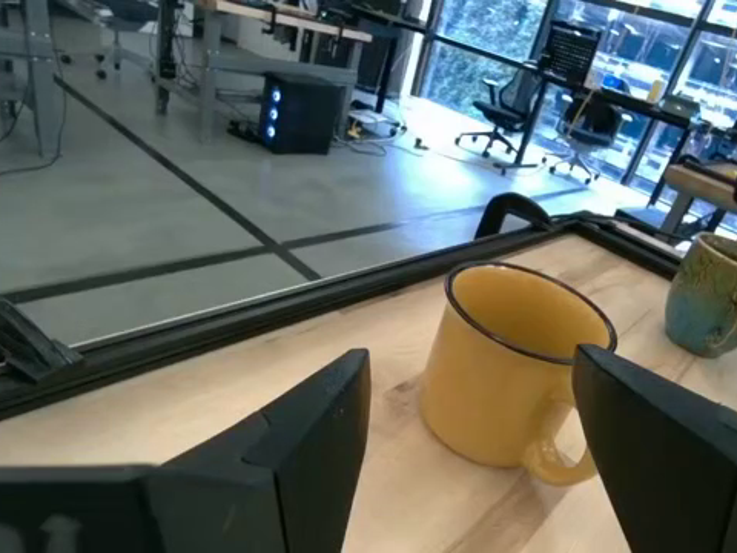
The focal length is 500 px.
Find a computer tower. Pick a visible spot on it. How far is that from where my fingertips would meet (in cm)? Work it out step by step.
Where the fingertips would meet: pixel (470, 368), depth ~ 11.0 cm
Computer tower: pixel (301, 97), depth ~ 306.2 cm
Ahead = object depth - fingertip depth = 306.2 - 11.0 = 295.2 cm
Right of the fingertips ~ -76.6 cm
Down from the fingertips ~ -115.6 cm
Straight-line distance = sqrt(ahead**2 + right**2 + down**2) = sqrt(295.2**2 + (-76.6)**2 + (-115.6)**2) = 326.2 cm
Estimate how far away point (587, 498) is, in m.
0.31
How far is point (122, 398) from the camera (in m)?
0.28
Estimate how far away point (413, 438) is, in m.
0.32
